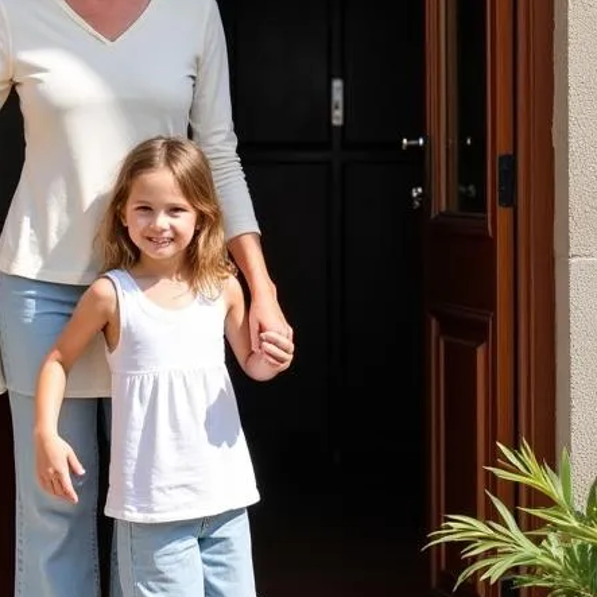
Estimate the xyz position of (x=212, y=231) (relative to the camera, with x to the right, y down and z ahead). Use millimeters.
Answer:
(-156, -122, 3211)

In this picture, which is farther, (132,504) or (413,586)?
(413,586)

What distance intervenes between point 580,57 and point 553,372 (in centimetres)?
61

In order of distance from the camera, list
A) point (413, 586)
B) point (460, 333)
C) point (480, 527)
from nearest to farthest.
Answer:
point (480, 527), point (460, 333), point (413, 586)

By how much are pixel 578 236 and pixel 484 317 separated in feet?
1.25

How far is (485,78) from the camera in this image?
11.7ft

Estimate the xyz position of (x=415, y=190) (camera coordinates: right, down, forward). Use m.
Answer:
(0.26, -0.24, 4.00)

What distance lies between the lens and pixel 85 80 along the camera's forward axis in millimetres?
3272

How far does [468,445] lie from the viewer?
12.0ft

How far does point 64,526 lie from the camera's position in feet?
10.9

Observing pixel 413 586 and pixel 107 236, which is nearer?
pixel 107 236

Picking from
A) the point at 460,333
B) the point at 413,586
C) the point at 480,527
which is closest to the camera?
the point at 480,527

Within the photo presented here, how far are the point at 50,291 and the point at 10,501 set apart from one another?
586 millimetres

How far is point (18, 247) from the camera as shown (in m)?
3.29

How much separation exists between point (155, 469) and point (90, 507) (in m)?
0.26

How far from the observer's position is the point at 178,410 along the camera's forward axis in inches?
125

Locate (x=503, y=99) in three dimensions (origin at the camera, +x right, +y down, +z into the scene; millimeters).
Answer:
(397, -387, 3460)

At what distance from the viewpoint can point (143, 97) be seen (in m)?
3.28

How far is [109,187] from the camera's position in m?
3.29

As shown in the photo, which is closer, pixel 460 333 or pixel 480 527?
pixel 480 527

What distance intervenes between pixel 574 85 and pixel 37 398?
1.12 meters

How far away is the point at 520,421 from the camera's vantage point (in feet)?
11.4

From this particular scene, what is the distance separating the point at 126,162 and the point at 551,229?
824 millimetres
